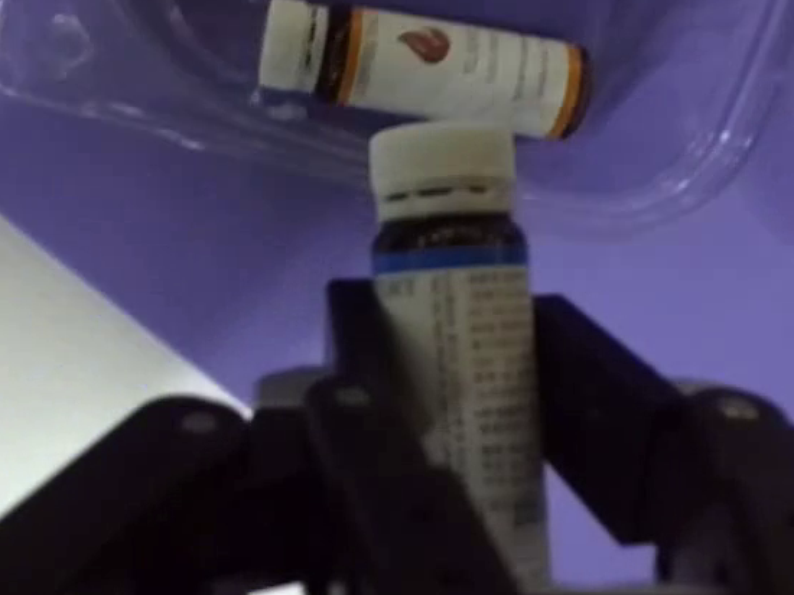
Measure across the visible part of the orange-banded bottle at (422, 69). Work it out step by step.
Physical span ≈ 7.6 cm
Endpoints: (262, 47), (581, 91)
Apparent span = √((581 − 262)² + (91 − 47)²) = 322 px
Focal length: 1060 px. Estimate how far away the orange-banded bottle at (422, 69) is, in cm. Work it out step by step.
Distance = focal length × physical span ÷ apparent span = 1060 × 7.6 ÷ 322 = 25.0 cm
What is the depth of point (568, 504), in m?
0.287
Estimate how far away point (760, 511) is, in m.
0.098
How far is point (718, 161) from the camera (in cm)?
28.2
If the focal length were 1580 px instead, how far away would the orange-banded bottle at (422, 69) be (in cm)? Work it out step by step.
Distance = focal length × physical span ÷ apparent span = 1580 × 7.6 ÷ 322 = 37.3 cm
